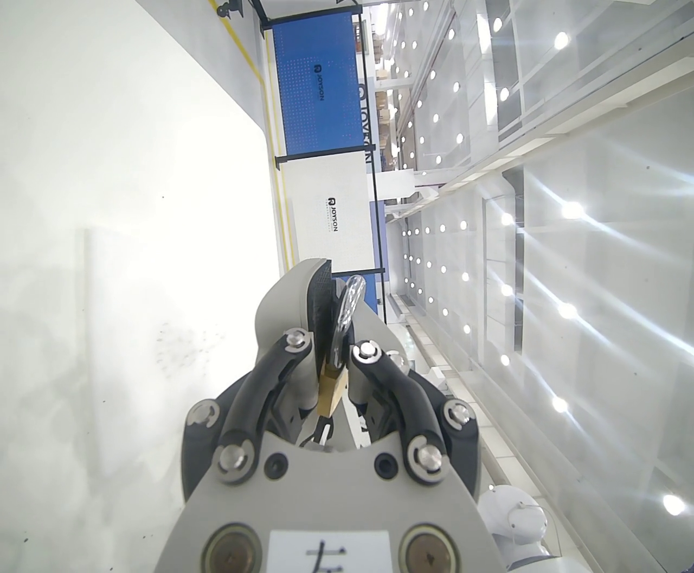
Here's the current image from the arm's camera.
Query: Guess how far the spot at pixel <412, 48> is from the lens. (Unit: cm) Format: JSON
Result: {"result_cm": 625.2}
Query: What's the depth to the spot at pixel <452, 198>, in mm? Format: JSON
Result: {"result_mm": 6430}
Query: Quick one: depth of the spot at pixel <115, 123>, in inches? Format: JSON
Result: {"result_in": 8.6}
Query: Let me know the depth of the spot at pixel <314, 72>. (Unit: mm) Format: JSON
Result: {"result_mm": 2794}
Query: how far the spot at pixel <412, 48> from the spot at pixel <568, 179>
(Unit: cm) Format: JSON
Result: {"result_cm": 533.3}
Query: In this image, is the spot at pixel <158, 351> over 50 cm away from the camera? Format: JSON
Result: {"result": false}
